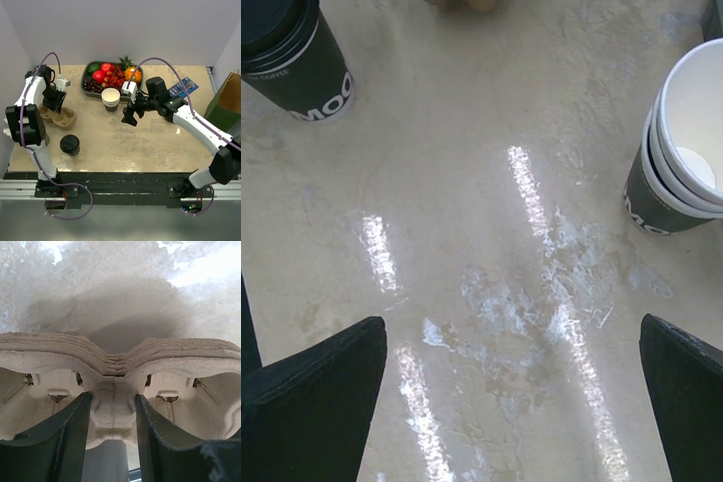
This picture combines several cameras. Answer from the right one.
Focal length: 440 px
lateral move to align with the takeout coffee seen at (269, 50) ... 15.5 cm left
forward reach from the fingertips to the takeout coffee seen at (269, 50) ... 20.2 cm
